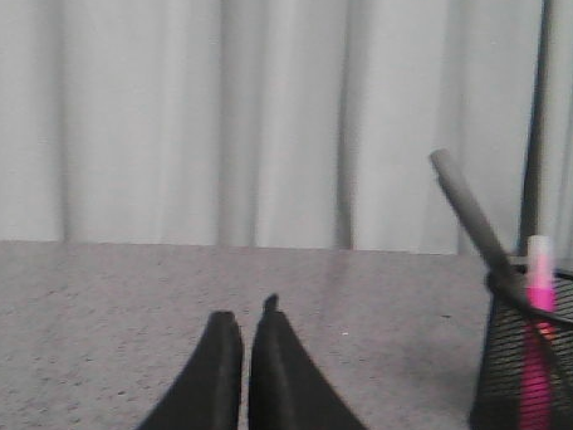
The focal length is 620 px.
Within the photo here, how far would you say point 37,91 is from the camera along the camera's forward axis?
56.1cm

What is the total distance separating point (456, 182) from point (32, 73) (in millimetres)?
402

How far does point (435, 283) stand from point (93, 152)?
369 mm

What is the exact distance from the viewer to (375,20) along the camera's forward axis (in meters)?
0.641

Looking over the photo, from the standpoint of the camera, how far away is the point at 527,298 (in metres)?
0.353

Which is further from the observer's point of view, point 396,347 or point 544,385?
point 396,347

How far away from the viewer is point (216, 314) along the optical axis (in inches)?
4.38

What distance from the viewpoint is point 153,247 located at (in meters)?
0.623

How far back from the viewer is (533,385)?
1.141ft

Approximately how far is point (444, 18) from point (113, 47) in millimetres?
338

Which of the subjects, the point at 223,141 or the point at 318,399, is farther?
the point at 223,141

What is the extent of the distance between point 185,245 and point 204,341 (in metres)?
0.548

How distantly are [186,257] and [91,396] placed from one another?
0.243m

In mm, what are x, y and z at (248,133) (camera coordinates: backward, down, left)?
(-652, -86, 41)

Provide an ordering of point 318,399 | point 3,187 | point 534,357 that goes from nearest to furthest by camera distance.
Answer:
1. point 318,399
2. point 534,357
3. point 3,187

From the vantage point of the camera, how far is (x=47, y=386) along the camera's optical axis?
1.244 ft

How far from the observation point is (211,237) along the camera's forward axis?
2.132 feet

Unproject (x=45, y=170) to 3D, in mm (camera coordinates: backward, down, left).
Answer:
(-585, -43, 232)

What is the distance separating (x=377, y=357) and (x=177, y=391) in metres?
0.402

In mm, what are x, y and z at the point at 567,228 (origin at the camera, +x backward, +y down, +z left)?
(-794, 15, -345)

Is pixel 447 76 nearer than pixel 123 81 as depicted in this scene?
No

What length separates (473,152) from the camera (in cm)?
74.8

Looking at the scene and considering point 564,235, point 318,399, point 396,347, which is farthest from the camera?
point 564,235
